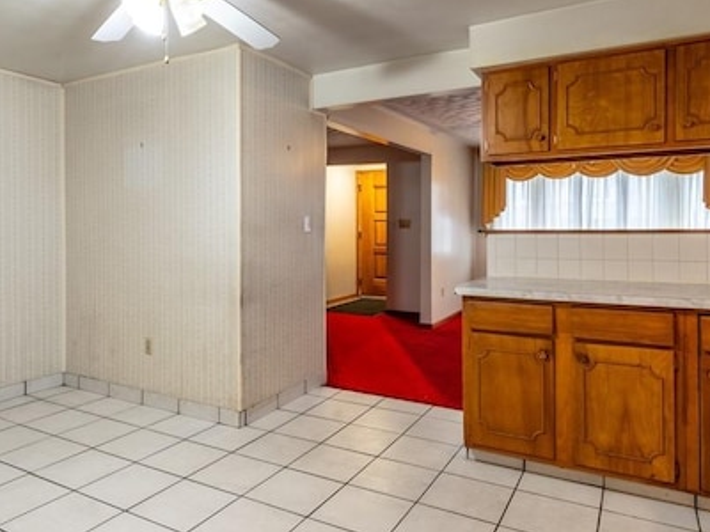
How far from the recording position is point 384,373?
4617 millimetres

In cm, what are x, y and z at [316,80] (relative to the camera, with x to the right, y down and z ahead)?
(-29, -140, 387)

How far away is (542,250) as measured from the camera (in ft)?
10.5

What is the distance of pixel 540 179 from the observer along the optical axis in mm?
3164

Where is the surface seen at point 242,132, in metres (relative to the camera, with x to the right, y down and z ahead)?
(-0.71, -0.85, 3.24)

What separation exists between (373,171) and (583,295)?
6.81 metres

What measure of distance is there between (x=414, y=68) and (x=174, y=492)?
286 cm

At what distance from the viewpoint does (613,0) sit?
102 inches

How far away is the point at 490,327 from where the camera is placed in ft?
9.11

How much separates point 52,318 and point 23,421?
0.91 m

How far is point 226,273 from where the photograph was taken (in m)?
3.33

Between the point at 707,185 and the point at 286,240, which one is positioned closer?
the point at 707,185

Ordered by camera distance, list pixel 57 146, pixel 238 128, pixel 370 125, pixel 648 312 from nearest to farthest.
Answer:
pixel 648 312 < pixel 238 128 < pixel 57 146 < pixel 370 125

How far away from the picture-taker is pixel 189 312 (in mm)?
3483

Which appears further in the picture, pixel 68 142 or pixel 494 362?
pixel 68 142

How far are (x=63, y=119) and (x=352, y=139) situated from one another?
11.8 ft

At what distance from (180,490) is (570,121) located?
8.75 feet

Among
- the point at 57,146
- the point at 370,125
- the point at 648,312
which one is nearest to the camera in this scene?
the point at 648,312

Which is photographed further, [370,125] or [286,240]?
[370,125]

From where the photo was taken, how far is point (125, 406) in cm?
366

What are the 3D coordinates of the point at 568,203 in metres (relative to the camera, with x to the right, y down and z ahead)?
(1.23, -0.37, 3.12)

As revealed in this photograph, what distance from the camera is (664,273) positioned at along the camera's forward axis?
115 inches

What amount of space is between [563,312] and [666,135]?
994 millimetres
